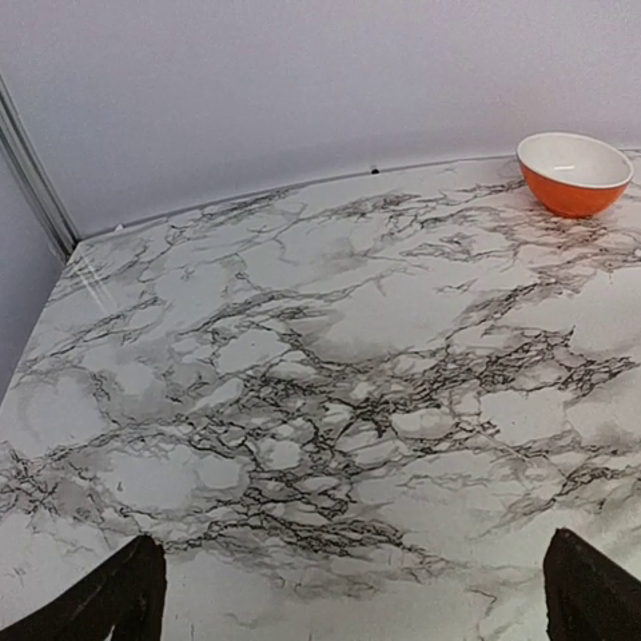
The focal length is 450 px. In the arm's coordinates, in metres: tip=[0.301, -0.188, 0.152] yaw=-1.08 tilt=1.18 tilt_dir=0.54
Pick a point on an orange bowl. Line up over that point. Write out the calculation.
Orange bowl: pixel (552, 160)
Going straight down, the gripper lands at: (389, 622)
Gap right in the picture ~ 0.198 m
Gap up in the picture ~ 0.386 m
Picture right, in the arm's axes = (cos(yaw), sin(yaw)) = (cos(-1.08), sin(-1.08)) = (0.471, -0.882)
Picture up, in the arm's axes = (-sin(yaw), cos(yaw)) = (0.882, 0.471)
Move = gap right * picture right + gap up * picture up = 0.198 * (0.471, -0.882) + 0.386 * (0.882, 0.471) = (0.434, 0.007) m
New position = tip + move = (0.301, -0.188) + (0.434, 0.007) = (0.735, -0.181) m
Distance to move = sqrt(0.434**2 + 0.007**2) = 0.434 m
Lined up to begin with (within 0.02 m)? 0.434 >= 0.02, so no
